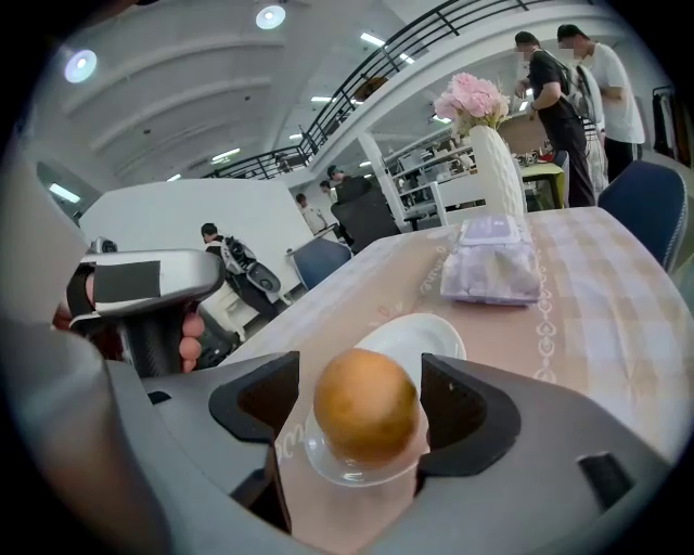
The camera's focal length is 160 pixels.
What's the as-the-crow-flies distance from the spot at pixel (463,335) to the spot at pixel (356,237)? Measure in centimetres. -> 122.4
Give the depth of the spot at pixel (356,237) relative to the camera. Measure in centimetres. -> 130.2
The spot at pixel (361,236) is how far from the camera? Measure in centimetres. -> 130.9
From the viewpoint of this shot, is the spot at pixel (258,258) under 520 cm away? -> yes
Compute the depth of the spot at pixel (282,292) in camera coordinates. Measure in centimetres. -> 265.1
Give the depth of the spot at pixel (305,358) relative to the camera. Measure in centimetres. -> 22.4
